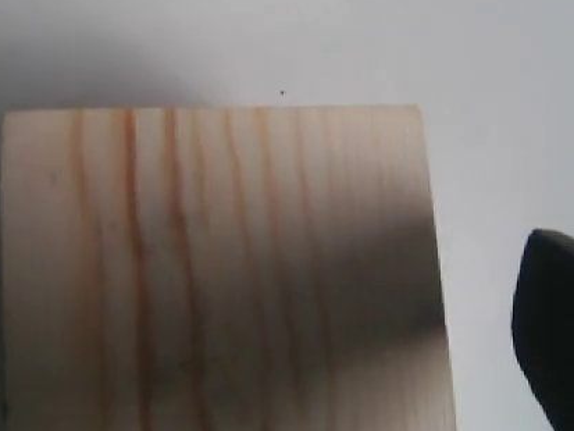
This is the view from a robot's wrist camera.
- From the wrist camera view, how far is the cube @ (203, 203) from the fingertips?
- 2.2 cm.
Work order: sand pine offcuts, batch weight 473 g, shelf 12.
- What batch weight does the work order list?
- The work order lists a batch weight of 473 g.
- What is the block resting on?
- A plain whitish surface
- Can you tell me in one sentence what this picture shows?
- A pale wooden block with reddish-brown grain lines sits on a plain whitish surface, with part of a dark object at the right edge.
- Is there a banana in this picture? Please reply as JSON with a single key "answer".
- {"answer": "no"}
